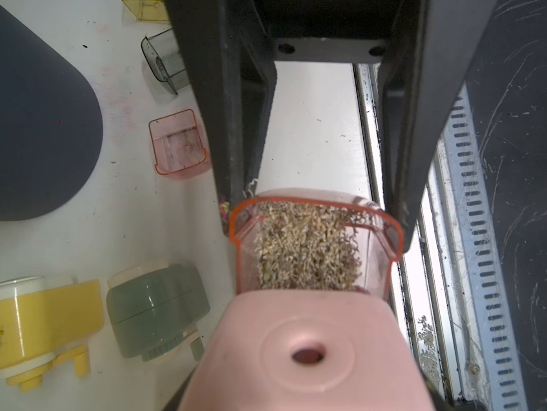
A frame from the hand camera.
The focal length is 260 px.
- the point at (197, 166) depth estimate: 32 centimetres
- the point at (150, 85) depth estimate: 34 centimetres
- the point at (472, 24) depth estimate: 6 centimetres
- the point at (92, 197) depth estimate: 33 centimetres
- the point at (34, 288) depth estimate: 26 centimetres
- the point at (230, 15) depth estimate: 8 centimetres
- the point at (108, 144) depth (from camera): 34 centimetres
- the point at (230, 15) / the point at (197, 166) distance: 25 centimetres
